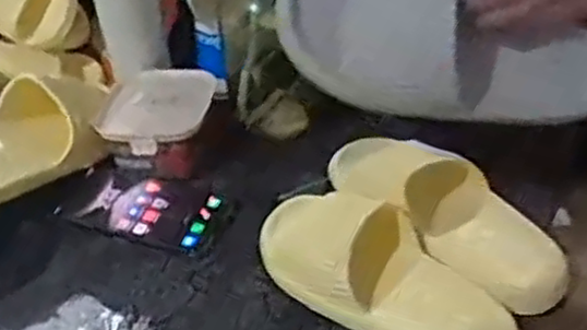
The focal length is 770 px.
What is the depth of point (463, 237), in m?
0.671
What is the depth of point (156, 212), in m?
0.733
